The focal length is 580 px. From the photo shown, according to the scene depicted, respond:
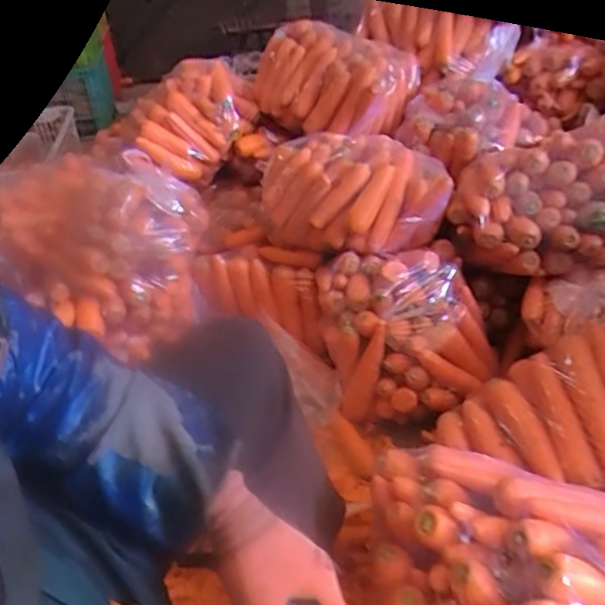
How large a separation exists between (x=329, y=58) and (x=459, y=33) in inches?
12.40

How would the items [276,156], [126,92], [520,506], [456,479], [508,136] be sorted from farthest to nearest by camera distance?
[126,92] > [508,136] > [276,156] > [456,479] > [520,506]

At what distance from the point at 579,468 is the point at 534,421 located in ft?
0.296

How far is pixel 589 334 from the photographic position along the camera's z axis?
894 mm

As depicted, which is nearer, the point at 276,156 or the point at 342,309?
the point at 342,309

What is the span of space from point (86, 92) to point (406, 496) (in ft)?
6.337

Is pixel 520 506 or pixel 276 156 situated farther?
pixel 276 156

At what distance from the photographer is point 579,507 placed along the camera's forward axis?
2.069ft

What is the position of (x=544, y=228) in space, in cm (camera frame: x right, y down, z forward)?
(47.4, -14.6, 113.5)

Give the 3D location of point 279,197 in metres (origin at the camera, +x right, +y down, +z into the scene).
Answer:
(-0.046, -0.213, 1.175)

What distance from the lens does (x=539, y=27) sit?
1.242 metres

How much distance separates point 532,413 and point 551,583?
1.181 ft

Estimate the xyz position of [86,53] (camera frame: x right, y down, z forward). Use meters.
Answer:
(-0.777, -0.897, 2.089)

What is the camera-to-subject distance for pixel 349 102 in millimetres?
1194

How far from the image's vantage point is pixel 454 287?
1167mm

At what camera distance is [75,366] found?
44.1 centimetres

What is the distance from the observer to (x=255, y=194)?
120.8 cm

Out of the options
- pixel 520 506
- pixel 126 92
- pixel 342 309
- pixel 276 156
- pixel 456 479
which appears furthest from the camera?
pixel 126 92

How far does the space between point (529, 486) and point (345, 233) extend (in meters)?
0.597

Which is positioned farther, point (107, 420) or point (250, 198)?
point (250, 198)

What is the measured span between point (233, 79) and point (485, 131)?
58.8 centimetres

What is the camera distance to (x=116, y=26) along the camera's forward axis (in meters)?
2.573

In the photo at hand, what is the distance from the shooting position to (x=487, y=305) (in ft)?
4.204
